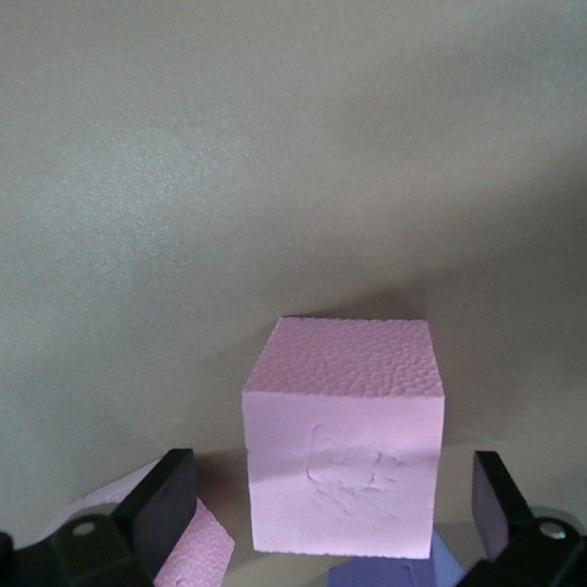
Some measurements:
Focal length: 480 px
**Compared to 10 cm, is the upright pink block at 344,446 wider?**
no

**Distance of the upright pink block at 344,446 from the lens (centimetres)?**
around 14.4 cm

